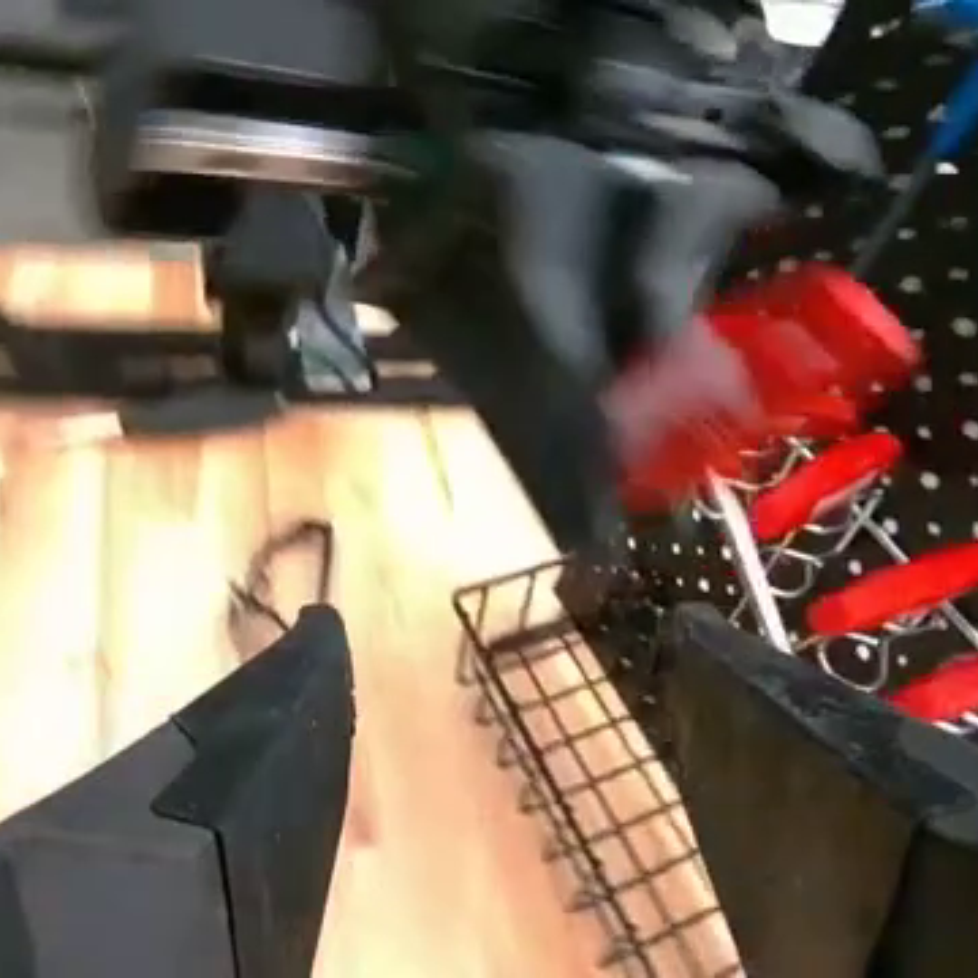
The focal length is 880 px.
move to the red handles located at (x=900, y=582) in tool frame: 0.141 m to the right / 0.070 m down / 0.156 m forward.
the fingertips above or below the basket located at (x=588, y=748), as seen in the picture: Above.
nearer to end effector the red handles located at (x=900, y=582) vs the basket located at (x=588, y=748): The red handles.
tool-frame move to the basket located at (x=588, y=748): 0.084 m to the right / 0.269 m down / 0.337 m forward.
